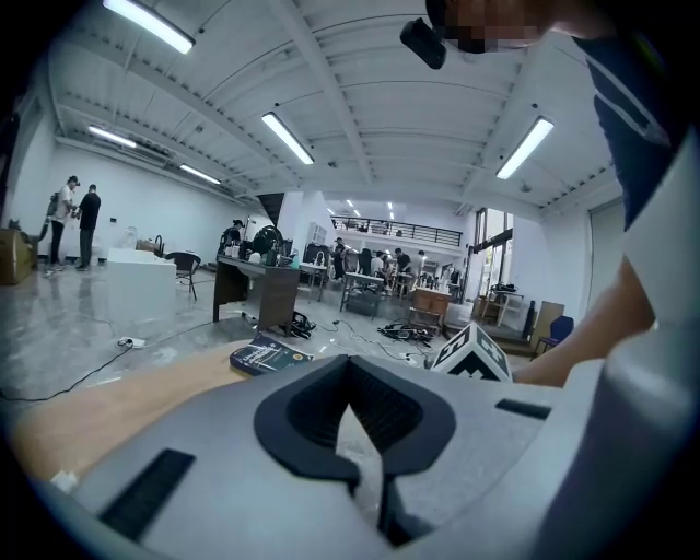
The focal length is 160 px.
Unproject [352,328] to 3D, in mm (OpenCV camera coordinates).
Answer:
(85, 776, 2343)

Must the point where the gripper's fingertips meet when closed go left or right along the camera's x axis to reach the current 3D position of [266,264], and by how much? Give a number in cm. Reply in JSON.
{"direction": "left", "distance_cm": 67.3}

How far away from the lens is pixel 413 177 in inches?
113.22

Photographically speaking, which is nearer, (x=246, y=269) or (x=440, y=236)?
(x=246, y=269)

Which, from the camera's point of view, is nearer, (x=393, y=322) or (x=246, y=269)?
(x=246, y=269)

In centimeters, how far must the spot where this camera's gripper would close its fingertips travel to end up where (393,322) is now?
308.8

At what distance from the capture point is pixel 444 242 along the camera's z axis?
420.3cm

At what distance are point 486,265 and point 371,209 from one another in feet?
12.869

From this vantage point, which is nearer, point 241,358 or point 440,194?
point 241,358

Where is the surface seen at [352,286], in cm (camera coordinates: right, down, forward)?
(12.3, 21.9, 346.0)

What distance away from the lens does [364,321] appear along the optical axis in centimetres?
281.4

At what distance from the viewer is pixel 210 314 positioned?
1655 millimetres

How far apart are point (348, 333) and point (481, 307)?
3716 mm

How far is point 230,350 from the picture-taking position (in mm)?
532

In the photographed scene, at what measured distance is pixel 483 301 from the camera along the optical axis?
11.495 ft

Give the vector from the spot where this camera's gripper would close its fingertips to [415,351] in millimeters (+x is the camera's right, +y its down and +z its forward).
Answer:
(830, 883, 1733)

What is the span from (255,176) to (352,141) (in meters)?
3.142

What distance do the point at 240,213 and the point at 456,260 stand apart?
6.847m

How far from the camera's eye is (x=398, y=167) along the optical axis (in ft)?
8.830

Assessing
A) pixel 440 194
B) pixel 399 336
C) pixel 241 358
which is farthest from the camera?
pixel 440 194

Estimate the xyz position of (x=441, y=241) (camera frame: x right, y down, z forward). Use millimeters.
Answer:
(2648, -969, 4220)

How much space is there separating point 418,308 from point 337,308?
5.076ft

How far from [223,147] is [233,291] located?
3110mm

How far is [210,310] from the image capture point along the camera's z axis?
5.802 ft

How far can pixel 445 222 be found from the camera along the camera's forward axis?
4143 mm

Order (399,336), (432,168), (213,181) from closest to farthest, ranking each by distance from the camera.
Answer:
1. (399,336)
2. (432,168)
3. (213,181)

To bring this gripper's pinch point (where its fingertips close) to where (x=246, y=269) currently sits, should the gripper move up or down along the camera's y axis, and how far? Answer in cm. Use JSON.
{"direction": "up", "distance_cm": 10.9}
